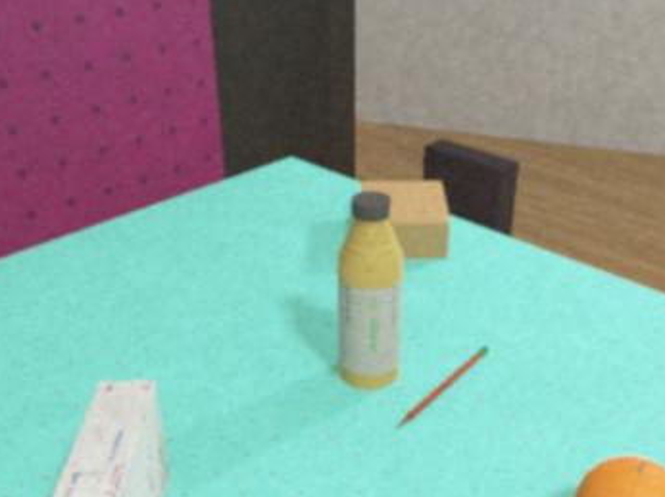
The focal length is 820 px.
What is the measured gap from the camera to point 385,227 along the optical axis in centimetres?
62.3

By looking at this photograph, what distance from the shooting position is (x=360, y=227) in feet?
2.036

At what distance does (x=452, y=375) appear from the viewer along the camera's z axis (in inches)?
26.60

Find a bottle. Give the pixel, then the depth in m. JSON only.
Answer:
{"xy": [369, 296], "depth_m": 0.630}

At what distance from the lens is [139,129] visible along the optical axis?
117.0cm

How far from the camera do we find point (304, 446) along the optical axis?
61.0cm

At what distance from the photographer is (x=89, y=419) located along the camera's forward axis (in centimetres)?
50.8

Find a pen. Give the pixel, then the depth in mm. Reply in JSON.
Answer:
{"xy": [444, 386], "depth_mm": 664}

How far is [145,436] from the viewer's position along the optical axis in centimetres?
51.2
